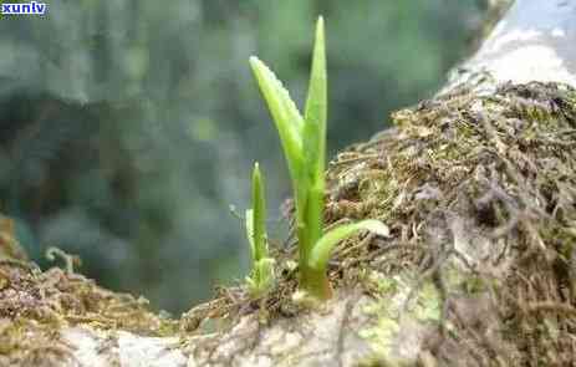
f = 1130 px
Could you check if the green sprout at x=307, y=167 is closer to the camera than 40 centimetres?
yep
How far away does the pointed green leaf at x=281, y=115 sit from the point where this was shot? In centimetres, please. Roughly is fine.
22
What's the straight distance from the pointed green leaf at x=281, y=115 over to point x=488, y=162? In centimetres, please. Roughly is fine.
5
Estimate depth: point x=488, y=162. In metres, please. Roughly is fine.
0.25
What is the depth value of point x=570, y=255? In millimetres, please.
234
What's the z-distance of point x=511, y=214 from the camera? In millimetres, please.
230
